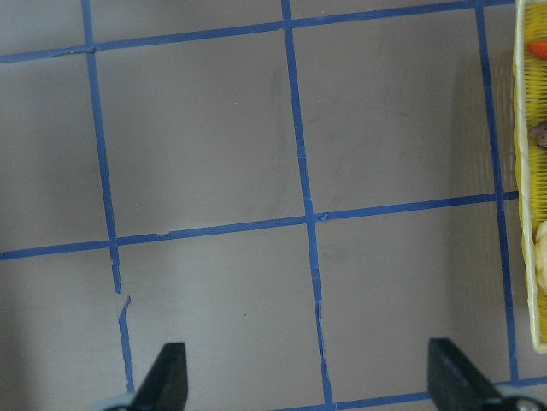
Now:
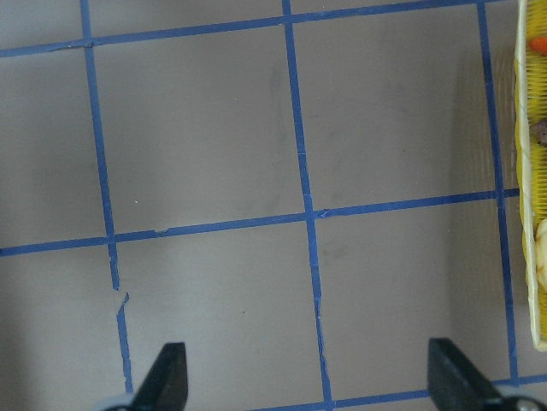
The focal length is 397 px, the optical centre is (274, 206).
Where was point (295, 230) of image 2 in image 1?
[295, 233]
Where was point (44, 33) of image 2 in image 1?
[47, 39]
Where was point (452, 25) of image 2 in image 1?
[451, 29]
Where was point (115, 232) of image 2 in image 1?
[117, 235]
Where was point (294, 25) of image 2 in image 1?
[294, 30]
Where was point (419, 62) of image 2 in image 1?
[418, 66]
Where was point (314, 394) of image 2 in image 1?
[315, 396]
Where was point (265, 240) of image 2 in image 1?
[266, 243]
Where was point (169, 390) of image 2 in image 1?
on the gripper
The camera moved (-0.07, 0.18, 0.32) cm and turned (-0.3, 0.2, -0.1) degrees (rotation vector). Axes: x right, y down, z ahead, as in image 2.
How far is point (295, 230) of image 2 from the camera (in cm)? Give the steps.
Same point in image 1: (295, 233)
Lens distortion: small
With the camera's turn undone = (295, 233) rotated by (0.3, -0.2, 0.1) degrees = (294, 231)
Parallax in x = 294 - 295 = -1 px, too small to triangulate
Depth ≈ 48.5 cm
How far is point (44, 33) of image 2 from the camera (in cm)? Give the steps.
Same point in image 1: (47, 39)
Lens distortion: small
With the camera's turn undone = (47, 39) rotated by (0.3, -0.2, 0.1) degrees = (45, 36)
Parallax in y = 36 - 33 = 3 px, too small to triangulate
Depth ≈ 46.9 cm
